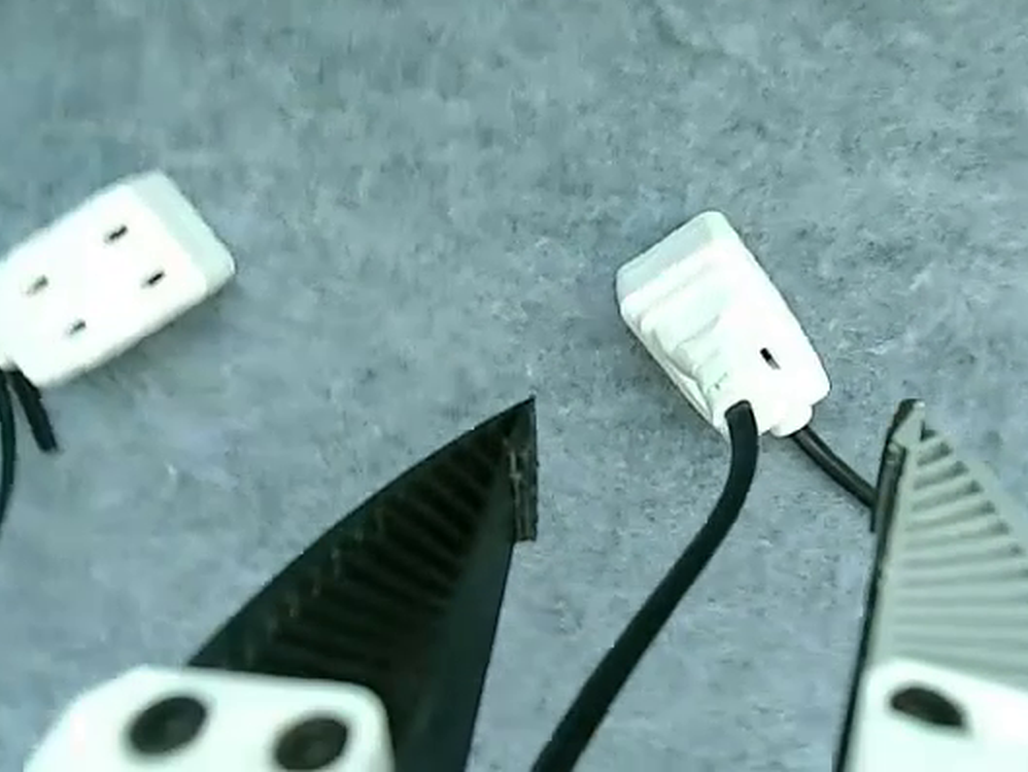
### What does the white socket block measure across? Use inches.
1.2

